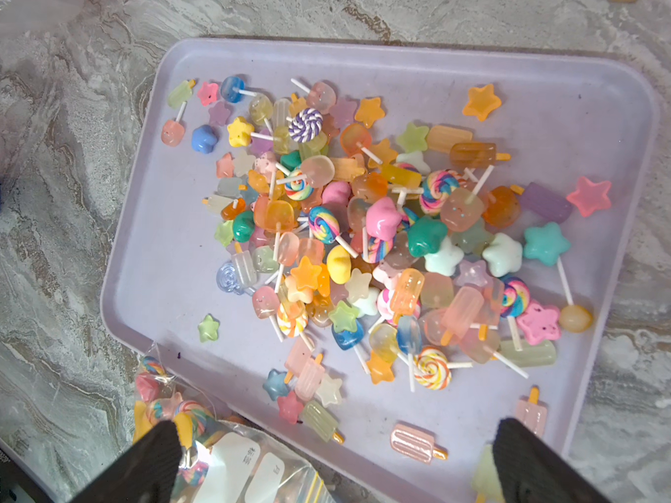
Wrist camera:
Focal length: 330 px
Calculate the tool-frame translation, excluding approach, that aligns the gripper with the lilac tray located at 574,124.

Right by 14.2 centimetres, up by 6.2 centimetres.

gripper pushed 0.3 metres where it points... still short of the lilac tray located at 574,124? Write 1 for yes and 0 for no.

0

